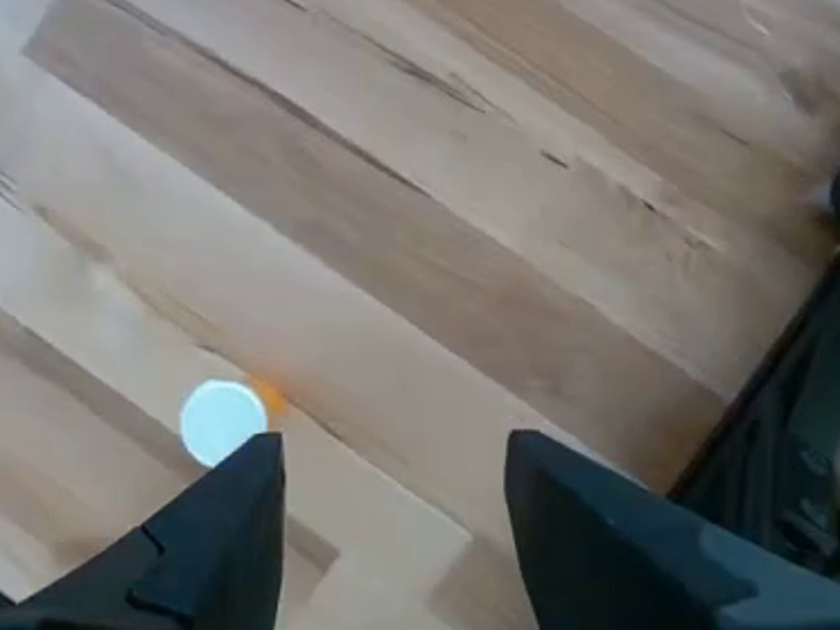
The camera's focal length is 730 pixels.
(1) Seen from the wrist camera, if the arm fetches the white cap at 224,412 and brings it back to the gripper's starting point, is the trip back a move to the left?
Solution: no
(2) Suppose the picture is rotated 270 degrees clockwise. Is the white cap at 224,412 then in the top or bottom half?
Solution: bottom
